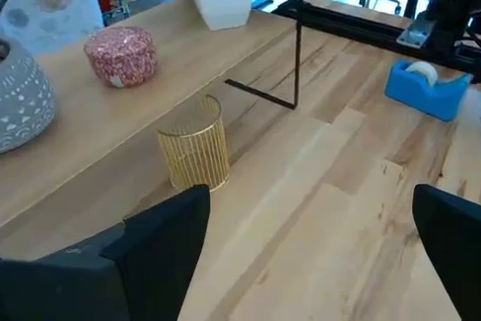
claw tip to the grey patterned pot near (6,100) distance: 234 mm.
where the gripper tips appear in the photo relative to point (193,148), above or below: Below.
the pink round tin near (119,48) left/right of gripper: Left.
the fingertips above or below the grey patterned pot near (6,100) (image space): Below.
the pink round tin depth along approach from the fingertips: 211 mm.
